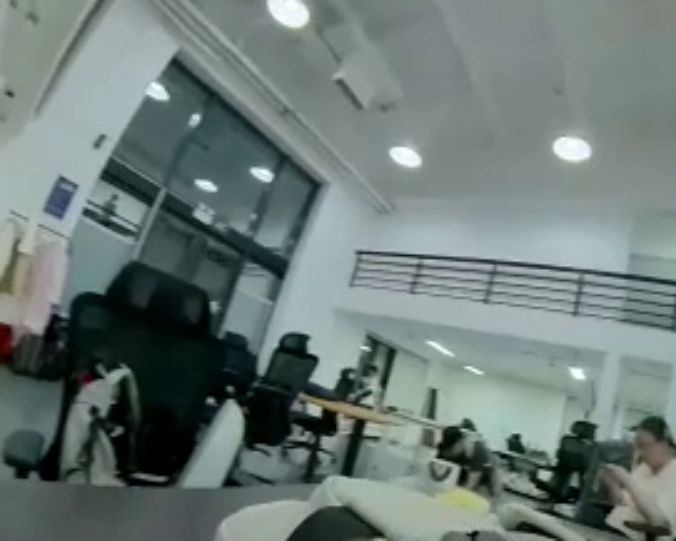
whats closer to the camera point column 470, row 297 or point column 612, row 502 Answer: point column 612, row 502
Say the depth of point column 205, row 108. Answer in feet. Leave out the unit. Answer: 19.2
What's the camera-distance offset of point column 540, row 203 beyond point column 667, row 268? Answer in feet. Leave out the unit. Answer: 5.6
Camera-to-point column 607, row 21 range? Answer in feet. Leave out the unit. Answer: 11.7
What's the straight distance from point column 540, row 203 over to point column 607, row 21? Answer in feet. Leave out the unit. Answer: 10.8
Quick one: depth of point column 619, row 81? Answer in feet. Leave out the unit. Answer: 13.3
